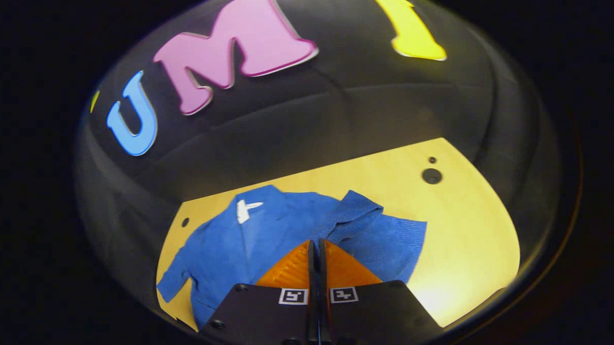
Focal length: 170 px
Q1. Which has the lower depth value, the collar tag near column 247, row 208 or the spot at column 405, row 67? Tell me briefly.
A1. The spot at column 405, row 67.

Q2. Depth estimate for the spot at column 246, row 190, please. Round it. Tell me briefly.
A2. It's roughly 0.53 m from the lens.

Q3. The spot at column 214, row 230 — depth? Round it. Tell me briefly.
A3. I'd estimate 0.42 m.

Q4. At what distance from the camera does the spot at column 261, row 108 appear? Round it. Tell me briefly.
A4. Estimated at 0.32 m.

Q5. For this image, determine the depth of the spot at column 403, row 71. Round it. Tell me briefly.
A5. Maybe 0.23 m.

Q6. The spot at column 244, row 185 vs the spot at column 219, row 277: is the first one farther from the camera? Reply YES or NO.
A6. YES

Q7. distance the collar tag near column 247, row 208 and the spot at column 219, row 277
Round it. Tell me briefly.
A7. About 0.25 m, straight-line.

